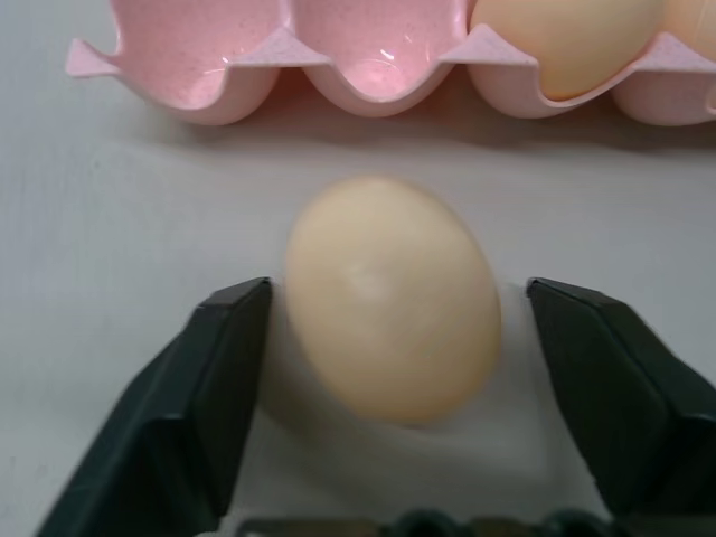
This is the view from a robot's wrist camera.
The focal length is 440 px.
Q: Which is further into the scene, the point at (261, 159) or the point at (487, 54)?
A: the point at (261, 159)
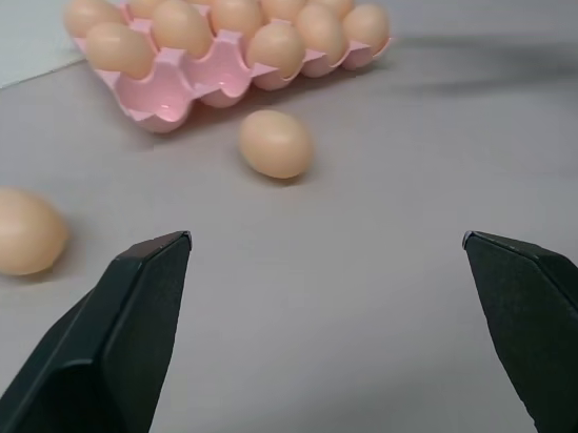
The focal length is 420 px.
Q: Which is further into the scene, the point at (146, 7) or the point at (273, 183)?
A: the point at (146, 7)
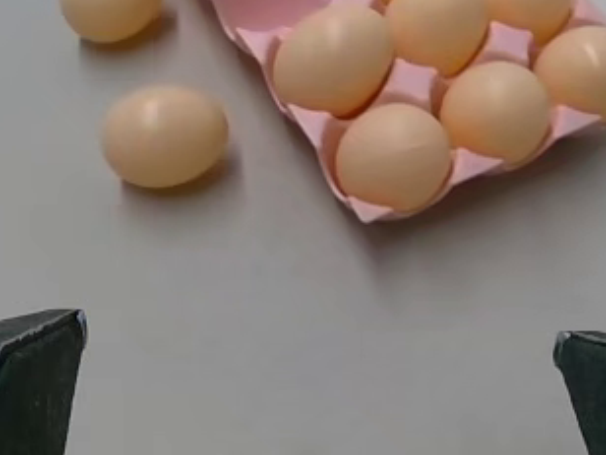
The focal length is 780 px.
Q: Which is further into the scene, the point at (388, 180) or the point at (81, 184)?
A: the point at (81, 184)
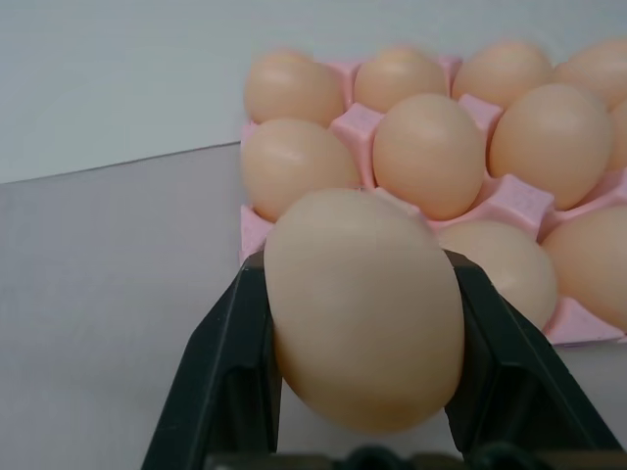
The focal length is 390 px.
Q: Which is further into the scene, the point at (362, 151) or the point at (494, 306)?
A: the point at (362, 151)
